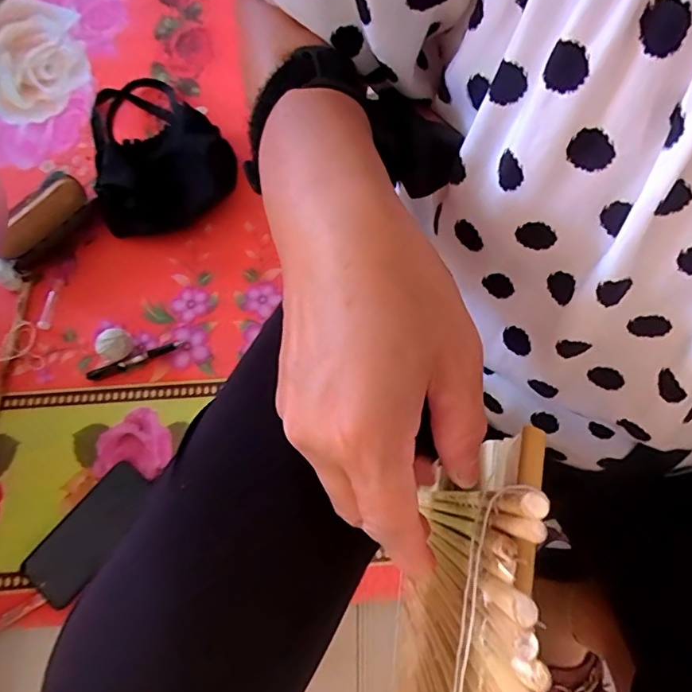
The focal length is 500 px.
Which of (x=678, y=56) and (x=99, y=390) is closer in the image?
(x=678, y=56)

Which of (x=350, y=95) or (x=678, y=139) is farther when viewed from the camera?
(x=350, y=95)

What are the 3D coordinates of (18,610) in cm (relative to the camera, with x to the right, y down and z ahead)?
(-38.5, 31.1, 60.5)

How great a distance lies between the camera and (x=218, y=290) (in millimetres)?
738

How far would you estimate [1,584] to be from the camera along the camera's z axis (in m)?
0.612

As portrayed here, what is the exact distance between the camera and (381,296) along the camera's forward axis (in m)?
0.163

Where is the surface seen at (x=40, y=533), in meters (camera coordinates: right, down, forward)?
(-0.373, 0.229, 0.626)

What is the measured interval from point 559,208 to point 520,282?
5.1 cm

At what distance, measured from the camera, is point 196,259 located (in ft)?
2.438

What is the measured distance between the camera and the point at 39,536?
0.624 m

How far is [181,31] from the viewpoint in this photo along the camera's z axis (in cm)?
88.0

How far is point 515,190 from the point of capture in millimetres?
196

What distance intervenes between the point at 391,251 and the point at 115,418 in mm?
619

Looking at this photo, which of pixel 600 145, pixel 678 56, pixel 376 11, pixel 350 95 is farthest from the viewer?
pixel 350 95

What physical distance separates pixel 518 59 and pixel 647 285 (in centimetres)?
10.0

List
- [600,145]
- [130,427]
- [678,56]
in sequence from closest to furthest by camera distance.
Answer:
[678,56] → [600,145] → [130,427]

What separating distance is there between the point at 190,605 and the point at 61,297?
2.051 feet

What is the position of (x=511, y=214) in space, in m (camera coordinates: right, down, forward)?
(0.069, -0.055, 0.206)

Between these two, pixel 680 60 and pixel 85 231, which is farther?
pixel 85 231

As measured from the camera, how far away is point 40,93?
32.52 inches

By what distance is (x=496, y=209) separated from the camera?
0.689 ft

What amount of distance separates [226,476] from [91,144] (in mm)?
757

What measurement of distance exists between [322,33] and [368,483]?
197 mm
